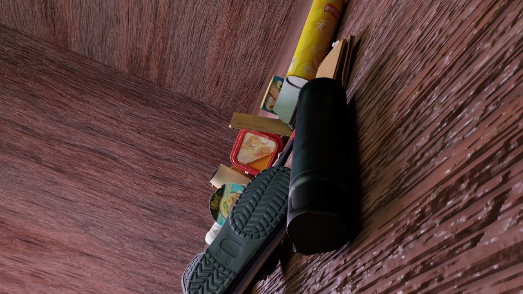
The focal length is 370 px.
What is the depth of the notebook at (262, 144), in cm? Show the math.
Edge pixels: (256, 115), (256, 174)
Physical span across the line of sight ≈ 18.0 cm
Apparent span = 174 - 115 = 59 px
Depth = focal length × physical span / apparent span = 370 × 18.0 / 59 = 112.9 cm
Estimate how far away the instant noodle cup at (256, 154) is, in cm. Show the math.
Edge pixels: (235, 142), (277, 158)
Physical span across the line of sight ≈ 11.7 cm
Apparent span = √((277 - 235)² + (158 - 142)²) = 45 px
Depth = focal length × physical span / apparent span = 370 × 11.7 / 45 = 96.2 cm
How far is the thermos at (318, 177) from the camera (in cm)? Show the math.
Edge pixels: (316, 78), (319, 253)
Physical span across the line of sight ≈ 20.7 cm
Apparent span = √((319 - 316)² + (253 - 78)²) = 175 px
Depth = focal length × physical span / apparent span = 370 × 20.7 / 175 = 43.8 cm
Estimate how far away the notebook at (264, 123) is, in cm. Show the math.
Edge pixels: (230, 121), (292, 131)
Physical span across the line of sight ≈ 15.5 cm
Apparent span = √((292 - 230)² + (131 - 121)²) = 63 px
Depth = focal length × physical span / apparent span = 370 × 15.5 / 63 = 91.0 cm
